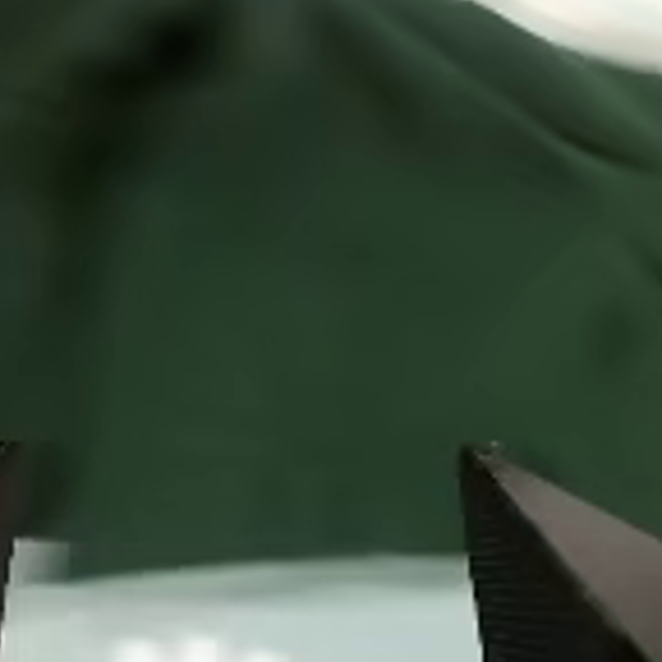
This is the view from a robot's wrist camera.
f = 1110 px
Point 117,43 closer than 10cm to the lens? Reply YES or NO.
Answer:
NO
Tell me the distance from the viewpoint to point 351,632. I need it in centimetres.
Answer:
~33.3cm
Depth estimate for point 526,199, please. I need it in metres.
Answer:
~0.343m
